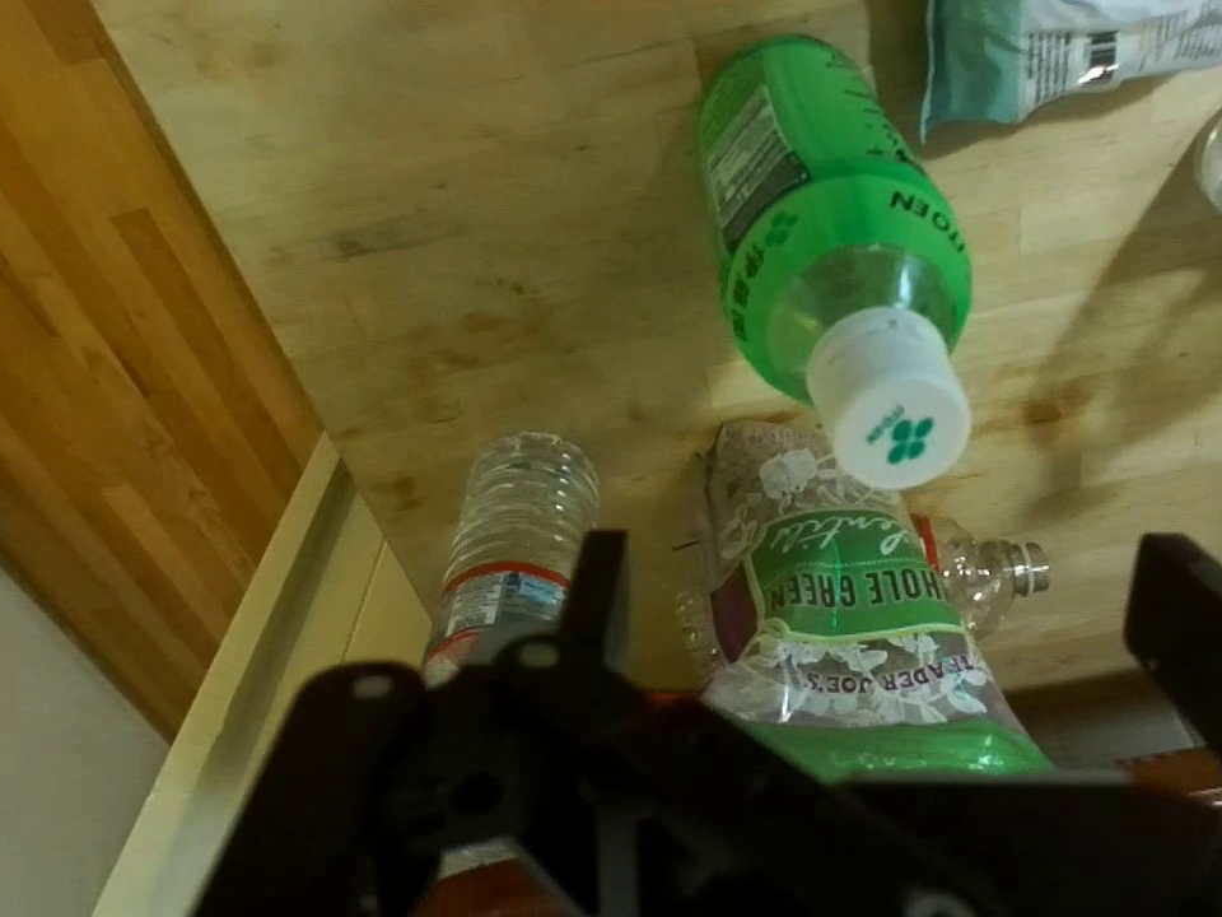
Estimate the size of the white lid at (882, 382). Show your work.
True size: about 4.0 cm
Endpoints: (853, 313), (925, 482)
Size in pixels = sqrt((925 - 853)^2 + (482 - 313)^2) = 184 px
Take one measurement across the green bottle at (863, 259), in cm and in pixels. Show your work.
True size: about 6.0 cm
Endpoints: (720, 281), (963, 244)
Size in pixels = sqrt((963 - 720)^2 + (281 - 244)^2) = 246 px
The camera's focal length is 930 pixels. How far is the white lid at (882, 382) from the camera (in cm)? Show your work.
Depth = focal length * true size / size in pixels = 930 * 4.0 / 184 = 20.2 cm
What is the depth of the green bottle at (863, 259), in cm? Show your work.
Depth = focal length * true size / size in pixels = 930 * 6.0 / 246 = 22.7 cm
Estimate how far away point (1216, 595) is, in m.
0.134
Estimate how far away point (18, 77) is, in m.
1.146
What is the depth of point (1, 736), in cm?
151.5
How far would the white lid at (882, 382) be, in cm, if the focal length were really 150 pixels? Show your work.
Depth = focal length * true size / size in pixels = 150 * 4.0 / 184 = 3.3 cm
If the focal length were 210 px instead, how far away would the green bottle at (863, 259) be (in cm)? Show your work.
Depth = focal length * true size / size in pixels = 210 * 6.0 / 246 = 5.1 cm
